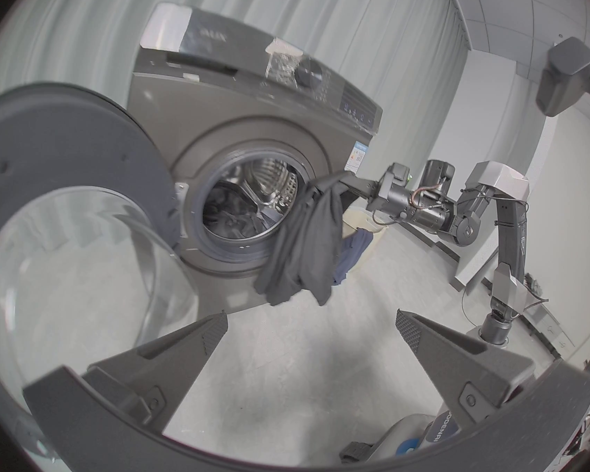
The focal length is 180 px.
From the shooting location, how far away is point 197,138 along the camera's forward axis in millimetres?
271

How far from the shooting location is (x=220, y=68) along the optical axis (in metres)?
0.206

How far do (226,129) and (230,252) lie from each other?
0.314 metres

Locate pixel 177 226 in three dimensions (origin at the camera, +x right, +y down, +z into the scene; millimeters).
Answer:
(-218, -16, 306)

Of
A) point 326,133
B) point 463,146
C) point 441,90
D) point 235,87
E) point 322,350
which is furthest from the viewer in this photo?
point 463,146

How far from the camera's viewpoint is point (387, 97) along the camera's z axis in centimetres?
101.6

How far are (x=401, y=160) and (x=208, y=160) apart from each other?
196.4 cm

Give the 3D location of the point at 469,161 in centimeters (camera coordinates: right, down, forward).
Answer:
(219.2, -91.8, 155.0)

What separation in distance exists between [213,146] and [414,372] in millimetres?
1133

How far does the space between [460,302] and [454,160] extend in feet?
5.749

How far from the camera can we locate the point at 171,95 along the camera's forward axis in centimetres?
20.1

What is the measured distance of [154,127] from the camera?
219 millimetres

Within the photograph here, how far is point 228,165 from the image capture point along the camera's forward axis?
330mm

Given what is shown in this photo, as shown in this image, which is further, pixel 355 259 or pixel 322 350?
pixel 355 259

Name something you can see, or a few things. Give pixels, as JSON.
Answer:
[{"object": "open door", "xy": [57, 138]}]

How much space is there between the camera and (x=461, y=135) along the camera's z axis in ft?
5.008

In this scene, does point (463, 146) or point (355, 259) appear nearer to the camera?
point (355, 259)

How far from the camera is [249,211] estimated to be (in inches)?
31.52
